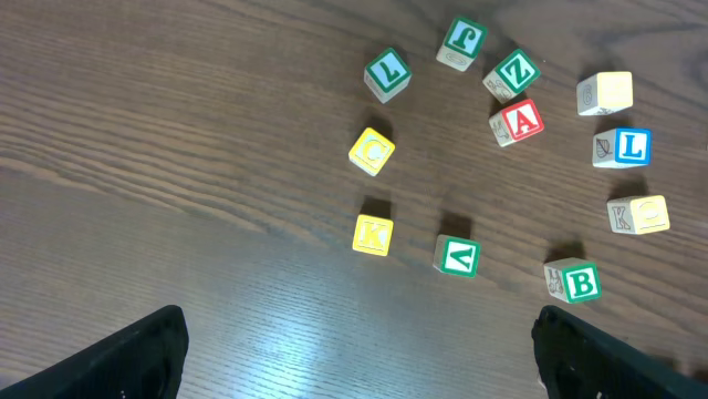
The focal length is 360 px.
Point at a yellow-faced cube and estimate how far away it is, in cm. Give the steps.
Pixel: (374, 227)
Endpoints: (369, 253), (376, 217)
Apparent size = √((376 - 369)² + (253 - 217)²) = 37 px
True size ≈ 3.1 cm
Distance = focal length · true size / apparent size = 360 · 3.1 / 37 = 30.2 cm
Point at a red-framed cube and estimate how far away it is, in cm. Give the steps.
Pixel: (517, 122)
Endpoints: (509, 106), (523, 138)
Apparent size = √((523 - 509)² + (138 - 106)²) = 35 px
True size ≈ 3.0 cm
Distance = focal length · true size / apparent size = 360 · 3.0 / 35 = 30.9 cm
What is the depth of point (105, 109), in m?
0.34
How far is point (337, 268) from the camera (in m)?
0.33
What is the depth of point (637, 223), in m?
0.30
